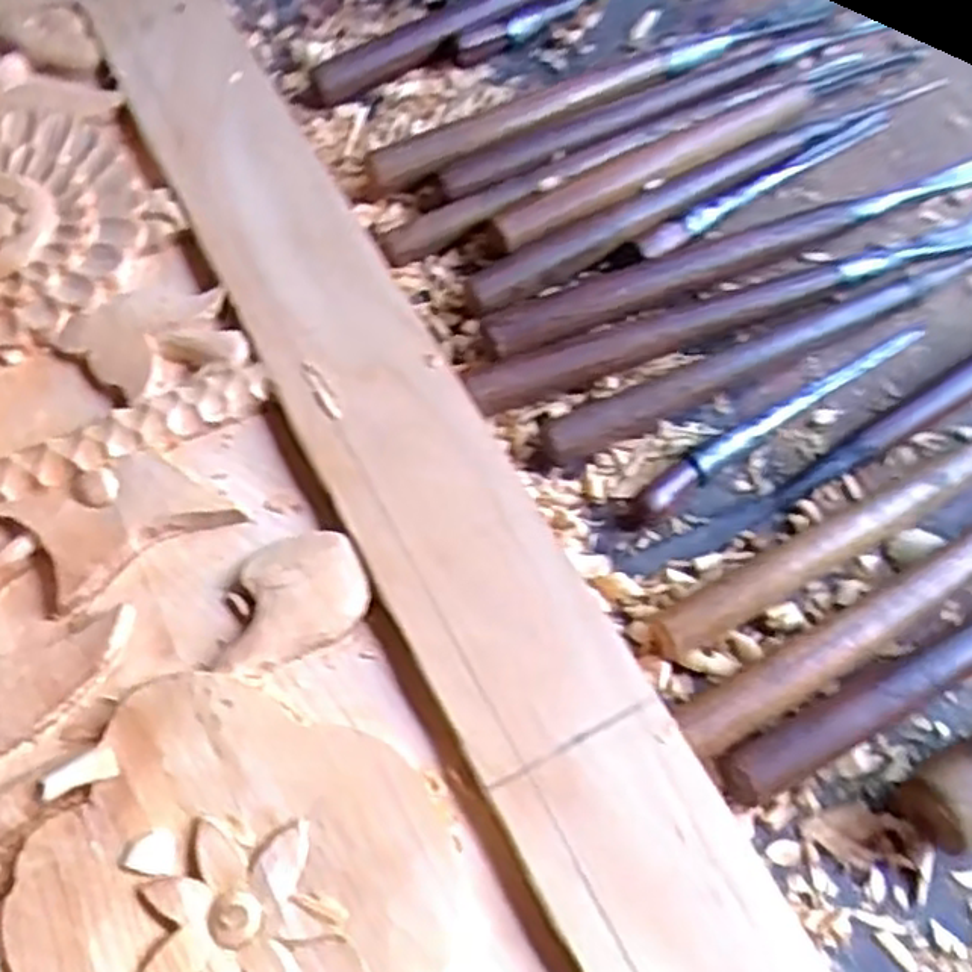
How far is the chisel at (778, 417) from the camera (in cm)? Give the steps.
Endpoints: (619, 526), (905, 330)
True span ≈ 12.7 cm
Span in the image = sqrt((905 - 619)^2 + (526 - 330)^2) = 347 px
Focal length ≈ 990 px
Distance from the camera = focal length * true span / span in the image = 990 * 12.7 / 347 = 36.2 cm
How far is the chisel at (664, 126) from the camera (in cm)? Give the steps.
Endpoints: (381, 244), (926, 51)
True span ≈ 24.9 cm
Span in the image = sqrt((926 - 381)^2 + (244 - 51)^2) = 578 px
Distance from the camera = focal length * true span / span in the image = 990 * 24.9 / 578 = 42.6 cm
